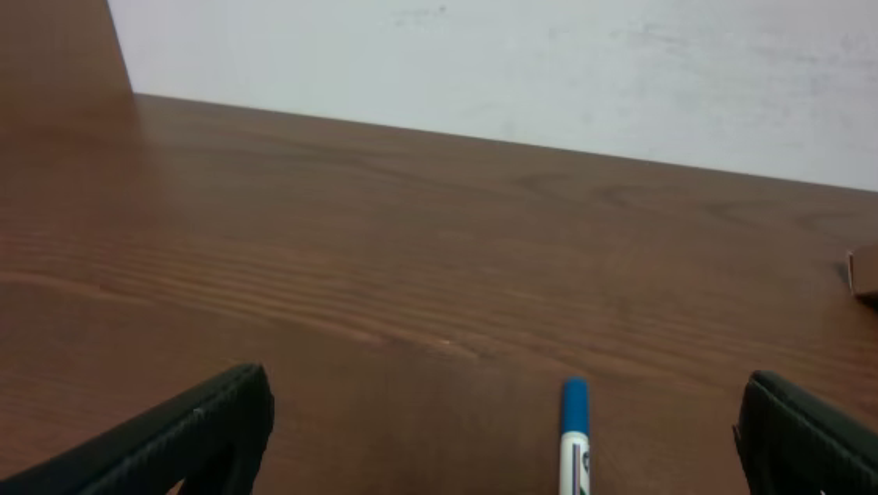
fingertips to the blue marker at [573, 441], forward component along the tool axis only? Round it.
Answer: 11 cm along the approach axis.
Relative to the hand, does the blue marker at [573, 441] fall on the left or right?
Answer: Right, no doubt.
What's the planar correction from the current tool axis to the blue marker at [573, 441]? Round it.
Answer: You'd move 4 cm right and 15 cm down.
